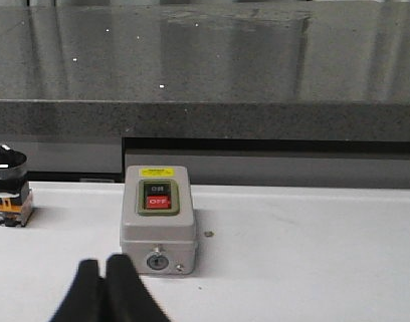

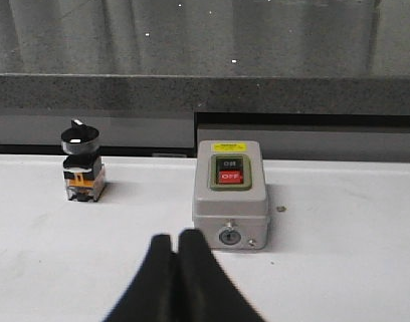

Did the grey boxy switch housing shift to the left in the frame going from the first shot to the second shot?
no
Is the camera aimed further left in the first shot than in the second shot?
no
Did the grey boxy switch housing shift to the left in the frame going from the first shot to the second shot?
no
